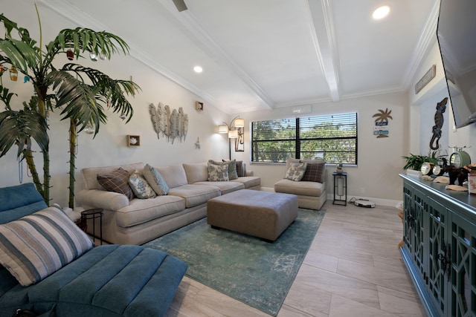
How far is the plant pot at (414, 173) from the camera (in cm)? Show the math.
Edges: (405, 171), (421, 174)
True size ~ 16.5 cm
Size in pixels = sqrt((421 - 405)**2 + (174 - 171)**2) = 16 px
Focal length ~ 190 px
Distance from the camera = focal length * true size / size in pixels = 190 * 16.5 / 16 = 195.9 cm
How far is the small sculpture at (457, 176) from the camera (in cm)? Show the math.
Edges: (445, 171), (469, 171)
True size ~ 14.6 cm
Size in pixels = 469 - 445 = 24 px
Distance from the camera = focal length * true size / size in pixels = 190 * 14.6 / 24 = 115.6 cm
